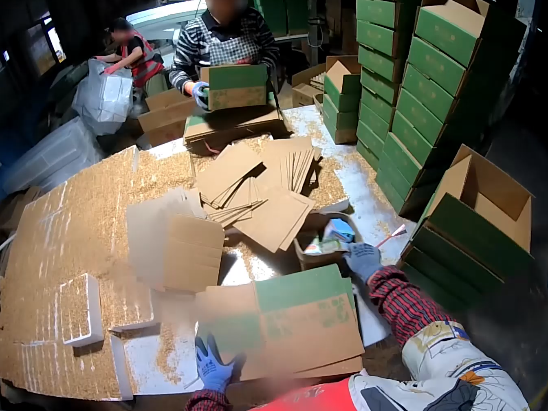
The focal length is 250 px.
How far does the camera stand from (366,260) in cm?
59.6

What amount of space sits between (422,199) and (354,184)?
29.4 centimetres

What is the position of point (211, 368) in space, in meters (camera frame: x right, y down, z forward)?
(-0.161, 0.399, 0.508)

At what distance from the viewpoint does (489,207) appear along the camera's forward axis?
17.20 inches

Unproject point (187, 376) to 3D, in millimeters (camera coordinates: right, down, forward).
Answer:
(-276, 524, 606)

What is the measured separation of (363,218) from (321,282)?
0.904 m

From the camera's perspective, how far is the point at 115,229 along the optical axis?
86.5 centimetres

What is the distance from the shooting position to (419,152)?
646 mm

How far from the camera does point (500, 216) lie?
414mm

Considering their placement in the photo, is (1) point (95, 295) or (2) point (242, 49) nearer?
(1) point (95, 295)

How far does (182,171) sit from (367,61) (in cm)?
83.1

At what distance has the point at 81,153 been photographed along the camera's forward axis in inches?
73.27

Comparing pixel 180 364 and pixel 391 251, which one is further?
pixel 391 251

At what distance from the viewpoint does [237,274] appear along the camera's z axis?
802 mm

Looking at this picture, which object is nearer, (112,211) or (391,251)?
(391,251)

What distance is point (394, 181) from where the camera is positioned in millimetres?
836

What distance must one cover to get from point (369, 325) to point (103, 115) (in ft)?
7.008

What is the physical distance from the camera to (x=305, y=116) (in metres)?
1.268

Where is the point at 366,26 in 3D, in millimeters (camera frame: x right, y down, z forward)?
(279, -566, 594)

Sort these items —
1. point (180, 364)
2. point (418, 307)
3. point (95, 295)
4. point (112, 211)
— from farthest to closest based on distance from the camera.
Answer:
point (112, 211) → point (95, 295) → point (180, 364) → point (418, 307)

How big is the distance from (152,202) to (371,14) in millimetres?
938

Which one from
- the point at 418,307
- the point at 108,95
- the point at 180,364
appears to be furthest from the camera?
the point at 108,95

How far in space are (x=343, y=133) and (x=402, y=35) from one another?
0.573m
